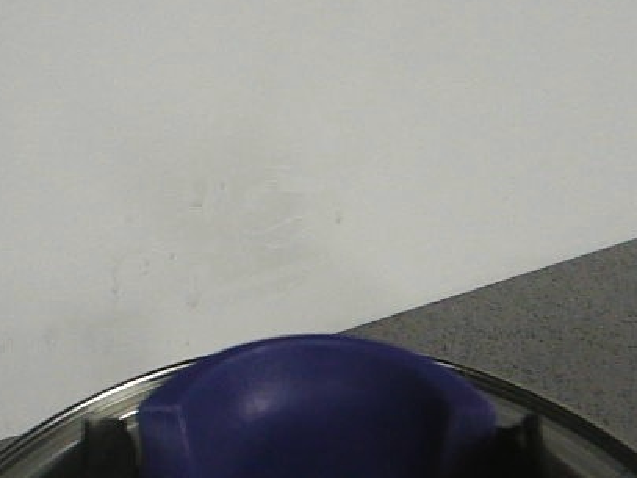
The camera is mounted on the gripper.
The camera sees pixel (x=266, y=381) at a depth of 0.131 metres.
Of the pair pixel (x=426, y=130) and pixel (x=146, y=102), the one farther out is pixel (x=426, y=130).
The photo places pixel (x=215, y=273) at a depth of 0.406 metres.
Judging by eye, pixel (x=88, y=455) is 0.096 metres from the camera.
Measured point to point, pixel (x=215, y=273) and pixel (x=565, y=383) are 0.201 metres apart.
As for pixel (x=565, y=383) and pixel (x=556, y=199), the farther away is pixel (x=556, y=199).
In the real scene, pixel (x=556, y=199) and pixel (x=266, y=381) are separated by 0.410 metres, point to point.
